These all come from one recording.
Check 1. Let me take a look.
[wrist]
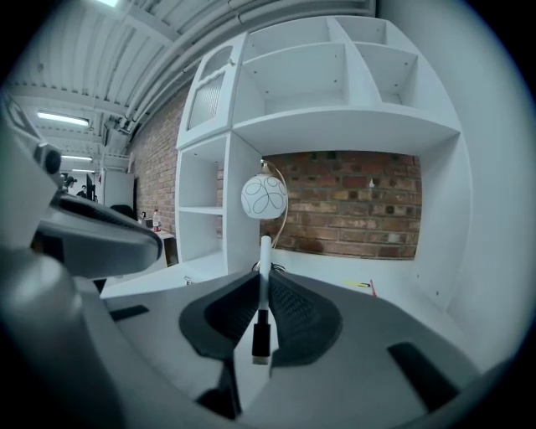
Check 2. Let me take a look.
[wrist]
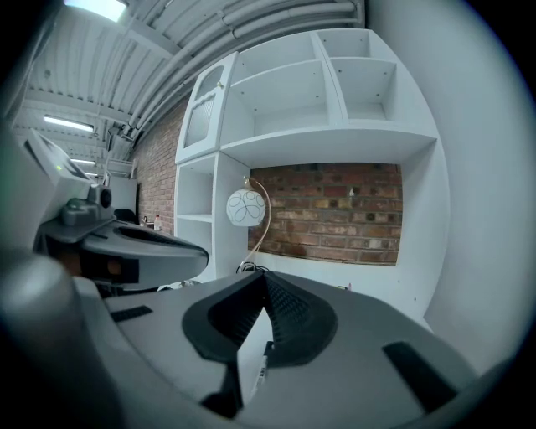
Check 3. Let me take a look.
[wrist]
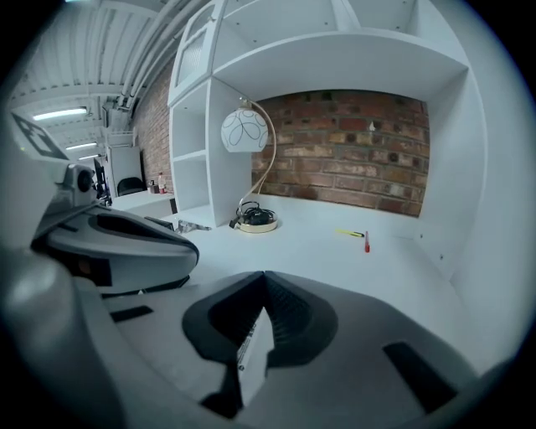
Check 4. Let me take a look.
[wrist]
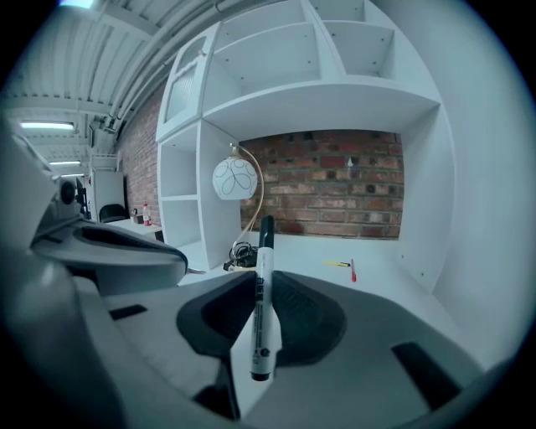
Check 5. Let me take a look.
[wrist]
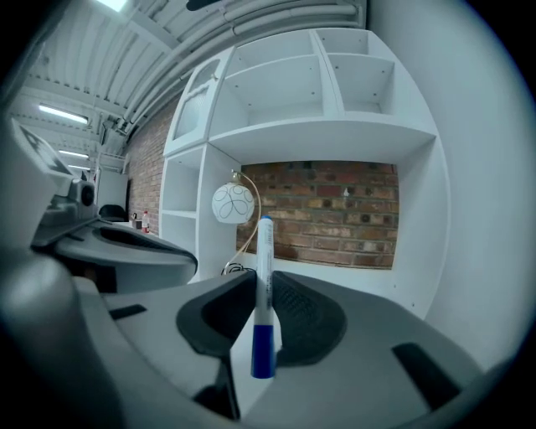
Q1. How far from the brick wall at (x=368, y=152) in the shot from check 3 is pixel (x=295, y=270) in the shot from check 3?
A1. about 19.1 inches

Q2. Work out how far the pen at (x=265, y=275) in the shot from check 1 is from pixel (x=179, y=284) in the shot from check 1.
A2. about 16.7 inches

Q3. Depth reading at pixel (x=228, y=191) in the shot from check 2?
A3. about 18.8 inches

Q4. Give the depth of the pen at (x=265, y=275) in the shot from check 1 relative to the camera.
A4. about 4.2 inches

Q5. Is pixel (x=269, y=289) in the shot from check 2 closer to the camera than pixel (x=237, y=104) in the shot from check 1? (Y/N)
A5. Y

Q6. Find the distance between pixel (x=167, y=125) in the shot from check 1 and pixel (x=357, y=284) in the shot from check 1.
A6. about 83.0 inches

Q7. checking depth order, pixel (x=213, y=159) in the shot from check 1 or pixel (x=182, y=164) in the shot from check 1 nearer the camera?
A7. pixel (x=182, y=164) in the shot from check 1

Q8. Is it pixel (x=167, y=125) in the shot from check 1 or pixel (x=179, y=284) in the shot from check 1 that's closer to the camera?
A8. pixel (x=179, y=284) in the shot from check 1

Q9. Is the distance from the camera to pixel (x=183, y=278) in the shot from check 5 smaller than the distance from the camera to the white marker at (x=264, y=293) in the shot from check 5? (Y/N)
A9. Y

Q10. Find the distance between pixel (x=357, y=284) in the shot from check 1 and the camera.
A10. about 14.3 inches

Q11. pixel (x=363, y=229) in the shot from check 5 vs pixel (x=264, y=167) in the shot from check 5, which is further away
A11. pixel (x=264, y=167) in the shot from check 5

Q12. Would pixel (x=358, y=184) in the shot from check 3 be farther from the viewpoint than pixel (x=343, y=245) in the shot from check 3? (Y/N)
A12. Y

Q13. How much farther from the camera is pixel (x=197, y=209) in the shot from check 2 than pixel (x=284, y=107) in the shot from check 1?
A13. 5.1 inches

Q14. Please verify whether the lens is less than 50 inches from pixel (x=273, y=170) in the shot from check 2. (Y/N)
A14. Y

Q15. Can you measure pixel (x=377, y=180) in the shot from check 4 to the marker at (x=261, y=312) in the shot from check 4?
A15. about 23.8 inches

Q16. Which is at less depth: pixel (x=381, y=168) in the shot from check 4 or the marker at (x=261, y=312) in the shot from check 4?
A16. the marker at (x=261, y=312) in the shot from check 4

